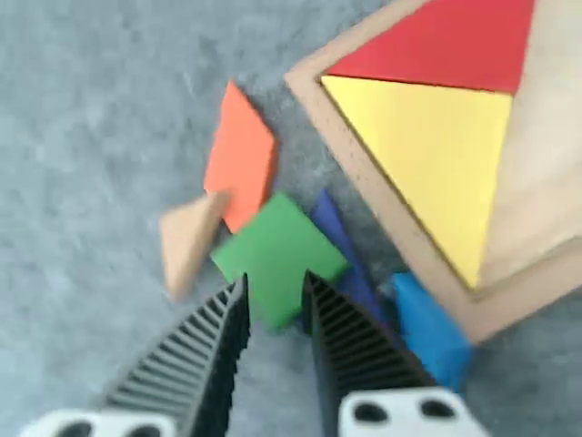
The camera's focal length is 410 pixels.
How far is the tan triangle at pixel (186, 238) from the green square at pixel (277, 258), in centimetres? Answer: 4.1 centimetres.
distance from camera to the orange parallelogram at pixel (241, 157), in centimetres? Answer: 15.8 centimetres.
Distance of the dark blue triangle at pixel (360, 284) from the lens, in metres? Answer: 0.140 metres.
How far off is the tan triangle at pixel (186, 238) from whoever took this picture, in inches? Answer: 6.2 inches.
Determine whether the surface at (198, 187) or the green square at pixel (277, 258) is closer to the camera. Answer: The green square at pixel (277, 258).
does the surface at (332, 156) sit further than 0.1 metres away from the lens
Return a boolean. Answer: True
